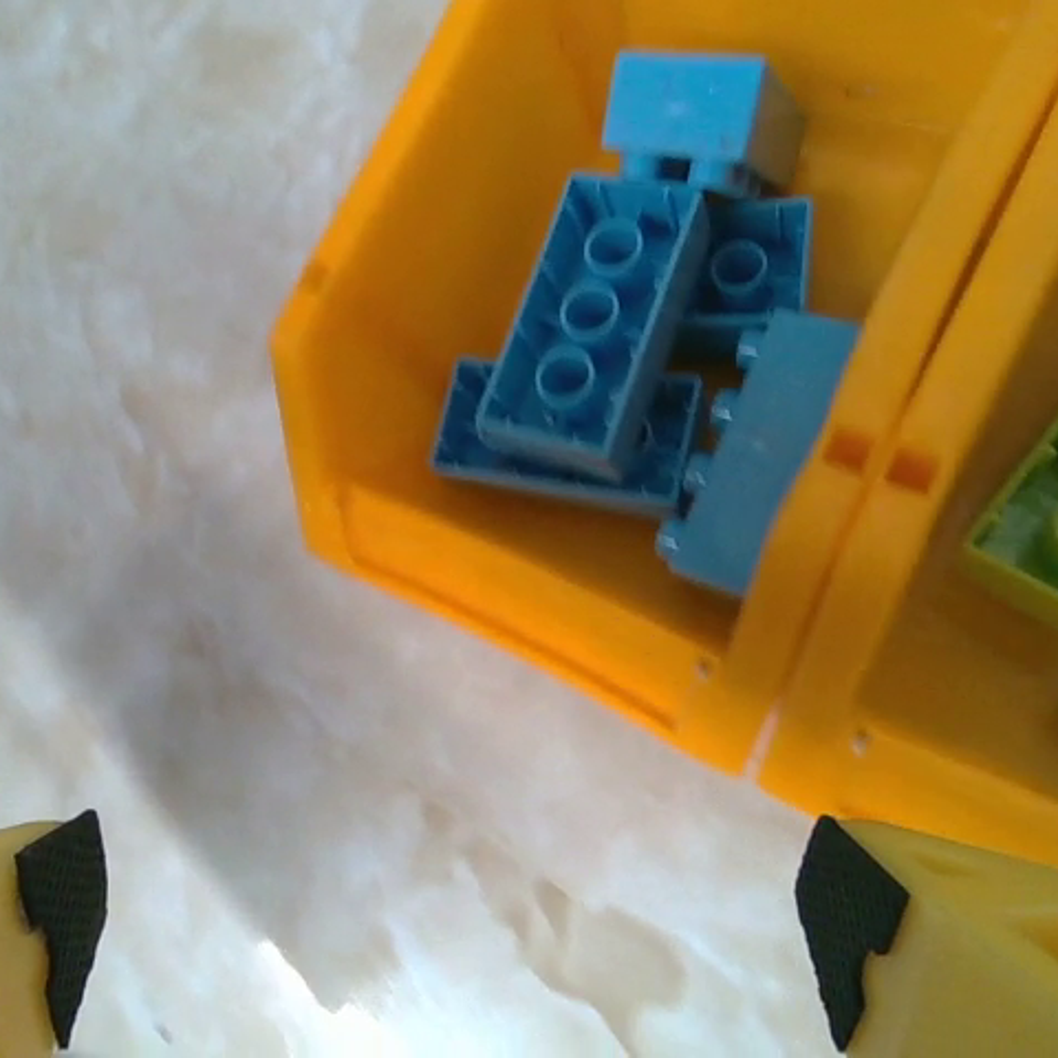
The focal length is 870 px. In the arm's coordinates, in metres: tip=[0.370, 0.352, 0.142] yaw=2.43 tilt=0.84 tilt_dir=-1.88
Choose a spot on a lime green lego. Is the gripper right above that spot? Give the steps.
Lime green lego: at (1056, 545)
Spot straight below the gripper: (661, 835)
Offset right in the picture: about 0.083 m
Offset up in the picture: about 0.052 m
Picture right, in the arm's axes = (cos(yaw), sin(yaw)) = (cos(2.43), sin(2.43)) = (-0.757, 0.653)
Picture up, in the arm's axes = (-sin(yaw), cos(yaw)) = (-0.653, -0.757)
Move = offset right * picture right + offset up * picture up = 0.083 * (-0.757, 0.653) + 0.052 * (-0.653, -0.757) = (-0.097, 0.015) m
Target = tip + move = (0.370, 0.352) + (-0.097, 0.015) = (0.273, 0.367) m
Distance to move = sqrt((-0.097)^2 + 0.015^2) = 0.098 m
Lined up (within 0.02 m)? 0.098 >= 0.02, so no
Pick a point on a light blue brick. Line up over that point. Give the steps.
Light blue brick: at (699, 120)
Spot straight below the gripper: (661, 835)
Offset right in the picture: about 0.030 m
Offset up in the picture: about 0.144 m
Picture right, in the arm's axes = (cos(yaw), sin(yaw)) = (cos(2.43), sin(2.43)) = (-0.757, 0.653)
Picture up, in the arm's axes = (-sin(yaw), cos(yaw)) = (-0.653, -0.757)
Move = offset right * picture right + offset up * picture up = 0.030 * (-0.757, 0.653) + 0.144 * (-0.653, -0.757) = (-0.117, -0.089) m
Target = tip + move = (0.370, 0.352) + (-0.117, -0.089) = (0.253, 0.263) m
Distance to move = sqrt((-0.117)^2 + (-0.089)^2) = 0.147 m
Lined up before moving (within 0.02 m)? 0.147 >= 0.02, so no
